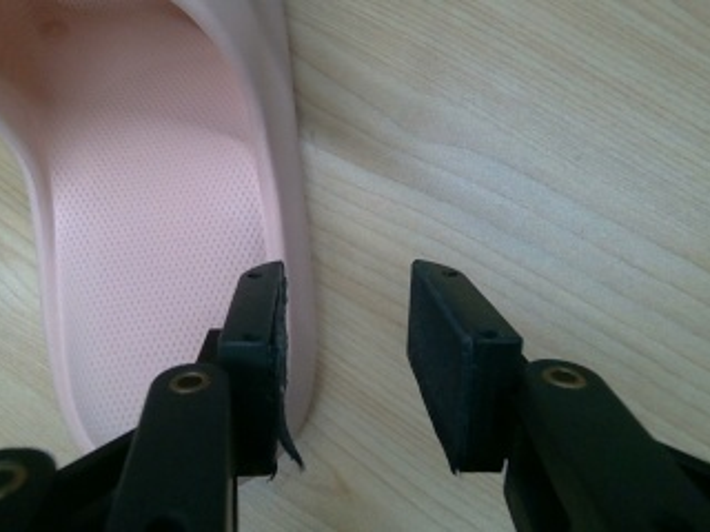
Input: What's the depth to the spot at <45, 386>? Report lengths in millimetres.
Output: About 169 millimetres.
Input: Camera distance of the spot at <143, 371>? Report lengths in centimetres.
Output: About 14.1 centimetres.
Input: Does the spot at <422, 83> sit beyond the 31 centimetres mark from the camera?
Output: No.
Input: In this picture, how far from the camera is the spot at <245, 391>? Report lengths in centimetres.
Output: About 7.3 centimetres.
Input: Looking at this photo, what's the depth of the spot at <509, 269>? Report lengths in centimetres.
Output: About 17.8 centimetres.
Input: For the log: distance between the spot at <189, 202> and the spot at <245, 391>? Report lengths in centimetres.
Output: About 9.5 centimetres.
